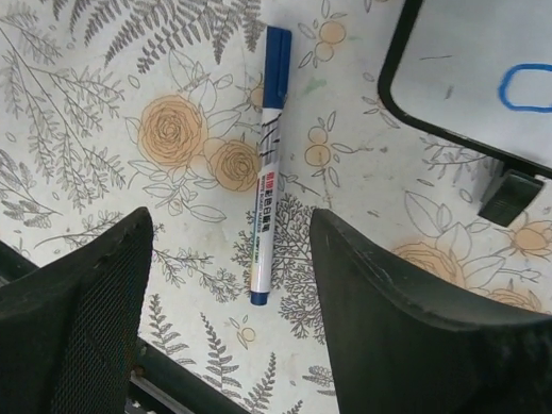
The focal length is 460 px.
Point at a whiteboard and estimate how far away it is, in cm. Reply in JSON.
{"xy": [539, 70], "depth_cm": 14.8}
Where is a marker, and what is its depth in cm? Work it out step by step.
Pixel: (279, 36)
Edge pixels: (260, 305), (279, 28)
Size in pixels = √((279 − 260)² + (305 − 28)²) = 278 px
Actual size ≈ 13.8 cm
Depth = focal length × actual size ÷ size in pixels = 460 × 13.8 ÷ 278 = 22.8 cm
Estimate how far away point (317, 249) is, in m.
0.142
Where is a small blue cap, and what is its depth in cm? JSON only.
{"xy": [257, 296], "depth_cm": 23.3}
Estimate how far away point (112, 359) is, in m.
0.101
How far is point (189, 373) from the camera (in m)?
0.256
